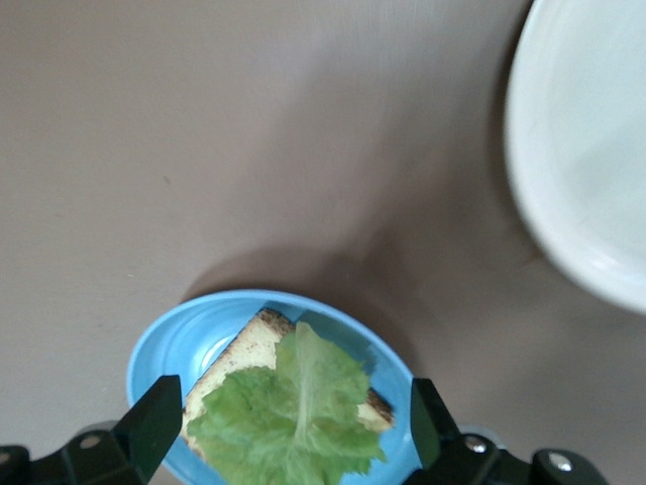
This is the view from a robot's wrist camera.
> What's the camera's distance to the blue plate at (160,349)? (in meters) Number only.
0.251
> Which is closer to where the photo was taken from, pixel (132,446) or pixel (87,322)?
pixel (132,446)
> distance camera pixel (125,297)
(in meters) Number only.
0.263
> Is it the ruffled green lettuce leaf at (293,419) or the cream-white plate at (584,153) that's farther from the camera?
ruffled green lettuce leaf
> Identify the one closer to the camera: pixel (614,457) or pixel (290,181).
pixel (290,181)
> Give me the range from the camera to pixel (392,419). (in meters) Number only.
0.240
